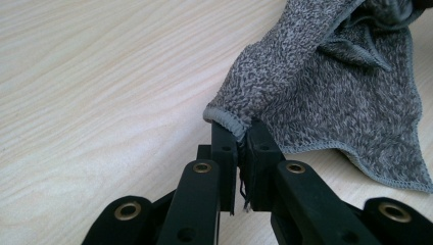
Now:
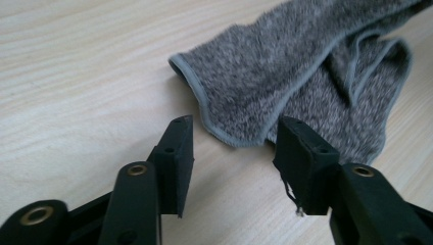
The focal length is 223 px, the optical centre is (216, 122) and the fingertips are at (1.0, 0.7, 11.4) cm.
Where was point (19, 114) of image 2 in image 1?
[10, 166]
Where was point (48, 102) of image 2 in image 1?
[32, 151]
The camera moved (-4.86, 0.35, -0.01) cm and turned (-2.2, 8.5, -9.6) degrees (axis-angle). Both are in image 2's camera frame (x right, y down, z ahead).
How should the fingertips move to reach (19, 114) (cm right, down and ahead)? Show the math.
In image 1: (10, 166)
Lens distortion: small
Without the rotation = (10, 166) rotated by (2.2, -8.5, 9.6) degrees = (-65, 120)
Parallax in x = -65 − 19 = -84 px
Pixels from centre = -65 − 216 = -281 px
Depth = (focal length × move right − pixels from centre × move ahead) ÷ parallax = (223 × (-4.86) − (-281) × (-0.01)) ÷ (-84) = (-1083.78 − 2.81) ÷ (-84) = -1086.59 ÷ (-84) = 12.9 cm
Right of the camera = (x − centre x) × depth ÷ focal length = (19 − 216) × 12.9 ÷ 223 = -11.4 cm
Down from the camera = (y − centre y) × depth ÷ focal length = (114 − 122) × 12.9 ÷ 223 = -0.5 cm
From the fingertips = (right, down, depth) − fingertips = (-11.4, -0.5, 12.9) − (1.0, 0.7, 11.4) = (-12.4, -1.2, 1.5) cm
Would the fingertips close on that exact spot? no
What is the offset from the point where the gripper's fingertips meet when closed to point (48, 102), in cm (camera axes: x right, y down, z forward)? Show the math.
In image 1: (32, 151)
Lens distortion: small
Without the rotation = (32, 151) rotated by (2.2, -8.5, 9.6) degrees = (-33, 107)
Parallax in x = -33 − 48 = -81 px
Pixels from centre = -33 − 216 = -249 px
Depth = (focal length × move right − pixels from centre × move ahead) ÷ parallax = (223 × (-4.86) − (-249) × (-0.01)) ÷ (-81) = (-1083.78 − 2.49) ÷ (-81) = -1086.27 ÷ (-81) = 13.4 cm
Right of the camera ≈ -10.3 cm
Down from the camera ≈ -1.2 cm
From the fingertips = (right, down, depth) − fingertips = (-10.3, -1.2, 13.4) − (1.0, 0.7, 11.4) = (-11.3, -1.9, 2.0) cm
Would the fingertips close on that exact spot? no
